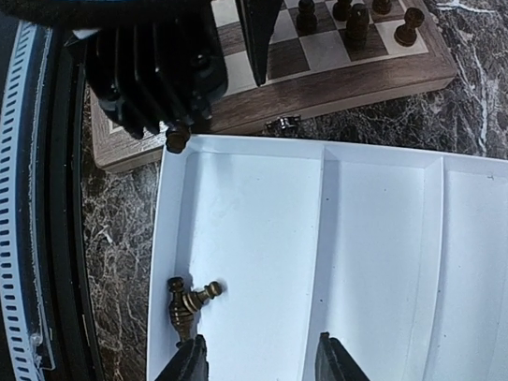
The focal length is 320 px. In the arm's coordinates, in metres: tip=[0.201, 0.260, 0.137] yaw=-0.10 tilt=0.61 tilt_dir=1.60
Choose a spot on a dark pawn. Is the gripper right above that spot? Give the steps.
Dark pawn: pixel (405, 35)
Going straight down, the gripper lands at: (278, 293)
Gap right in the picture ~ 0.097 m
Gap up in the picture ~ 0.179 m
Picture right, in the arm's axes = (cos(yaw), sin(yaw)) = (cos(-0.10), sin(-0.10)) = (0.995, -0.100)
Picture up, in the arm's axes = (-sin(yaw), cos(yaw)) = (0.100, 0.995)
Move = gap right * picture right + gap up * picture up = 0.097 * (0.995, -0.100) + 0.179 * (0.100, 0.995) = (0.114, 0.168) m
New position = tip + move = (0.201, 0.260) + (0.114, 0.168) = (0.315, 0.428) m
Length of the move = sqrt(0.114**2 + 0.168**2) = 0.203 m
Lined up (within 0.02 m)? 0.203 >= 0.02, so no
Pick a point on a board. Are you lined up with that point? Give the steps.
Board: pixel (318, 77)
Going straight down, the gripper lands at: (278, 293)
Gap right in the picture ~ 0.030 m
Gap up in the picture ~ 0.148 m
Picture right, in the arm's axes = (cos(yaw), sin(yaw)) = (cos(-0.10), sin(-0.10)) = (0.995, -0.100)
Picture up, in the arm's axes = (-sin(yaw), cos(yaw)) = (0.100, 0.995)
Move = gap right * picture right + gap up * picture up = 0.030 * (0.995, -0.100) + 0.148 * (0.100, 0.995) = (0.045, 0.144) m
New position = tip + move = (0.201, 0.260) + (0.045, 0.144) = (0.246, 0.404) m
Length of the move = sqrt(0.045**2 + 0.144**2) = 0.151 m
Lined up (within 0.02 m)? 0.151 >= 0.02, so no
